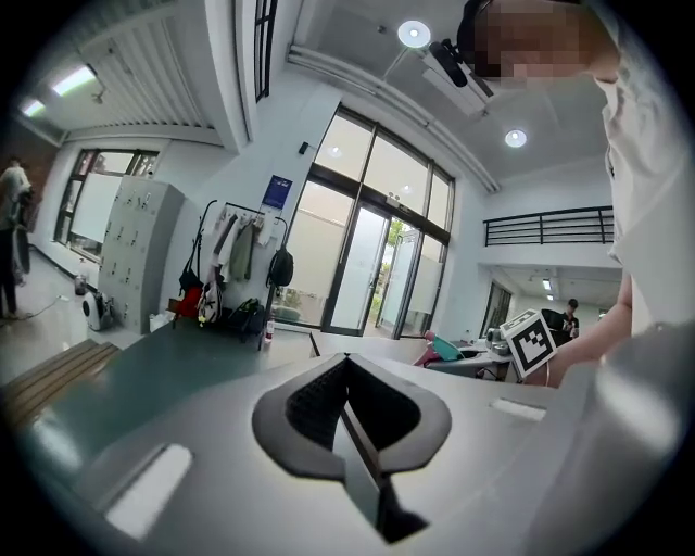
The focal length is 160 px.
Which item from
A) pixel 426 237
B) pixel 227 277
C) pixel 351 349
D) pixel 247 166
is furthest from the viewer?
pixel 426 237

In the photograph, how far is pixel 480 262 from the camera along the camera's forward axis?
12.235 ft

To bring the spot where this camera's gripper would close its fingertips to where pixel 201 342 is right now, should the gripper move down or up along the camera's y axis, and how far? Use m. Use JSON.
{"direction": "down", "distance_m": 0.601}

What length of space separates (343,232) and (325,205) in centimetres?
53.9

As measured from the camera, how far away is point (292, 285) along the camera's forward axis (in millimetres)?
2459

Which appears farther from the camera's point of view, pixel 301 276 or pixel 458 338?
pixel 458 338

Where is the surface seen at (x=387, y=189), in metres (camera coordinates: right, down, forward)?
(0.754, -1.652, 2.935)

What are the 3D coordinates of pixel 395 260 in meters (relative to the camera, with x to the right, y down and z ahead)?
(1.064, -0.329, 3.585)

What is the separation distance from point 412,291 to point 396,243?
1087 mm

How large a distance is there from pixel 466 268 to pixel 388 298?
2.14 metres

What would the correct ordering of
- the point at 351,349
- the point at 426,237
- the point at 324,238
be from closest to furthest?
the point at 351,349 → the point at 324,238 → the point at 426,237

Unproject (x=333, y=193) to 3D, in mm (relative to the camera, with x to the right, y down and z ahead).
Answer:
(-237, -1356, 2586)

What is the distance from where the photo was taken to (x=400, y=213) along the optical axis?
3.00m

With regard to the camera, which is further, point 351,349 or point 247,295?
point 247,295

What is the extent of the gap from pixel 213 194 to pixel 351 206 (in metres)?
2.08

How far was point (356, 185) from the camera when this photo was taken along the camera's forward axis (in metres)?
2.65

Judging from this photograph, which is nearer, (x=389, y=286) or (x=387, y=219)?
(x=387, y=219)

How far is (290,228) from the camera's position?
2330 mm

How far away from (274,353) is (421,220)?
347.0 centimetres

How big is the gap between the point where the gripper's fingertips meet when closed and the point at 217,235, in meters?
1.95

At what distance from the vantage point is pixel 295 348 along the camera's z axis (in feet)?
6.31

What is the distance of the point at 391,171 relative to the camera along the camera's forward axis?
2953 millimetres

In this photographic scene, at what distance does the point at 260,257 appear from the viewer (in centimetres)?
194.8

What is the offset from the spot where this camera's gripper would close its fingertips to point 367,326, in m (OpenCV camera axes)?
(0.415, 1.069, 3.361)

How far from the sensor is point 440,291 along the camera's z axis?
354.3cm

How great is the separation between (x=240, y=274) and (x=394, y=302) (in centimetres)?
291.1

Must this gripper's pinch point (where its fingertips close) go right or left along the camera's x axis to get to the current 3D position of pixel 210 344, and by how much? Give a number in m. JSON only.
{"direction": "left", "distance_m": 1.346}
